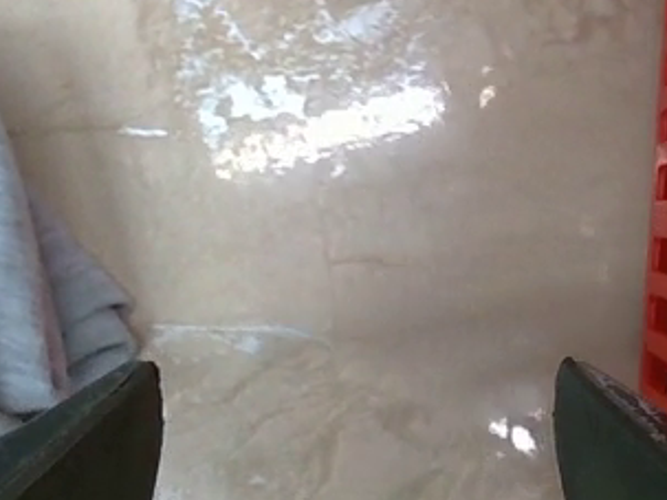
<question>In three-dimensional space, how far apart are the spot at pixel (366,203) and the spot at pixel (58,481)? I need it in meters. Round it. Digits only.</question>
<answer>0.15</answer>
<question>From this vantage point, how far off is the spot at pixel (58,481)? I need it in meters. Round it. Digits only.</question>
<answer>0.10</answer>
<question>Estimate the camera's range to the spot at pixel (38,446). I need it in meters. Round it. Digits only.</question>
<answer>0.10</answer>
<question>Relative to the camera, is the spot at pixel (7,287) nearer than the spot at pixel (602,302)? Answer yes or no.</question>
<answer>Yes.</answer>
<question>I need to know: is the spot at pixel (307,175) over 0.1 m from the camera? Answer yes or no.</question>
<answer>Yes.</answer>
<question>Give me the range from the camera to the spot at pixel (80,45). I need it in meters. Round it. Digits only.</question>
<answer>0.24</answer>
